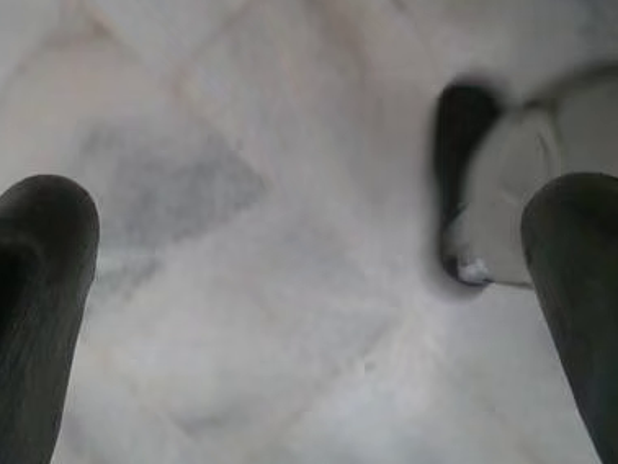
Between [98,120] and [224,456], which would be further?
[224,456]

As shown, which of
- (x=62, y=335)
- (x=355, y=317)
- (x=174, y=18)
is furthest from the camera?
(x=355, y=317)

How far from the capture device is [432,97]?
0.580 m

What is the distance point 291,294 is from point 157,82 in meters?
0.230

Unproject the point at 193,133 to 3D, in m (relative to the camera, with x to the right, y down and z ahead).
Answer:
(-0.104, -0.090, 0.593)

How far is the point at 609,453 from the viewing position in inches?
3.34

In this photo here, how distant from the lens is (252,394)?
25.45 inches

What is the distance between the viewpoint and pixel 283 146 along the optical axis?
0.594 m

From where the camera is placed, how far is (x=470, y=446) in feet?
2.139

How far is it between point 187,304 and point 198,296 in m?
0.014

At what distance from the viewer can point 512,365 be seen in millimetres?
634

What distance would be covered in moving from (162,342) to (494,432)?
32.2cm

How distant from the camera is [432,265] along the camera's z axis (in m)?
0.615

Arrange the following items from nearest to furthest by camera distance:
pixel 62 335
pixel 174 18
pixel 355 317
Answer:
pixel 62 335
pixel 174 18
pixel 355 317

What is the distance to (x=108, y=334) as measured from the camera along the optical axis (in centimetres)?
63.7

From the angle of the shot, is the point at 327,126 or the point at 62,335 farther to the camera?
the point at 327,126

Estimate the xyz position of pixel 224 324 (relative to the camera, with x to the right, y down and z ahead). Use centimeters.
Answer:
(-8.0, 8.6, 63.2)

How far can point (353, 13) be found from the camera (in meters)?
0.566

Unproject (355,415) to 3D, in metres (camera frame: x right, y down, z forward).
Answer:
(0.043, 0.172, 0.648)

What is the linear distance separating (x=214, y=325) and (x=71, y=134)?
8.77 inches

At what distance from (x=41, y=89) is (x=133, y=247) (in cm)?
16.9

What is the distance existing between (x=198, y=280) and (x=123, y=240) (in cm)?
7.9

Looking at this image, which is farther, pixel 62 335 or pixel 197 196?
pixel 197 196
